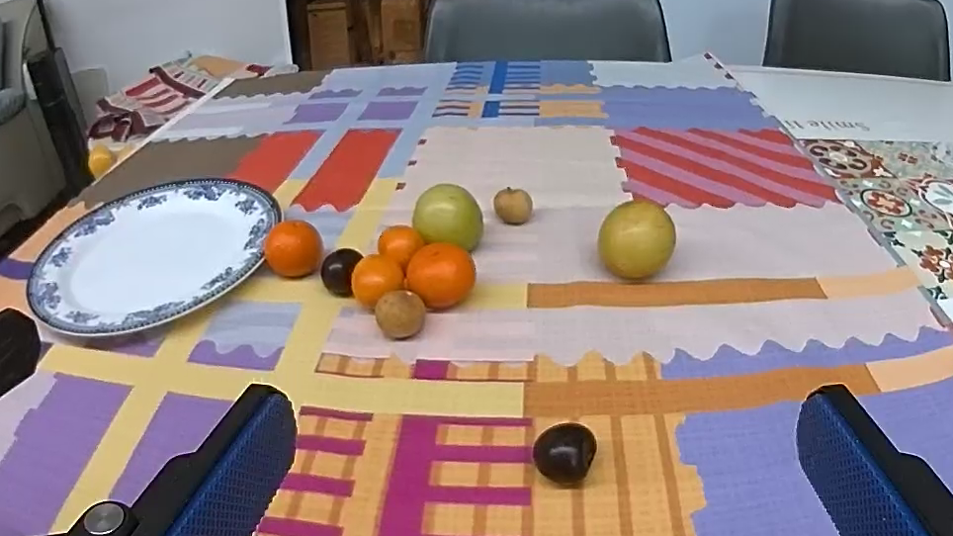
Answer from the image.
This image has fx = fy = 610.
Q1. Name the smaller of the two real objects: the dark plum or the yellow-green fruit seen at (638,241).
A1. dark plum

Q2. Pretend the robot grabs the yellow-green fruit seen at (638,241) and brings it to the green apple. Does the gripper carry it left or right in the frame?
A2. left

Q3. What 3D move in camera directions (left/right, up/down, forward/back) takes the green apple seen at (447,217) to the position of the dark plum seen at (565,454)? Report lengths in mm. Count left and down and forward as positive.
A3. -72, +97, -151

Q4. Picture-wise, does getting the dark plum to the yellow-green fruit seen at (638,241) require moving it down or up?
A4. up

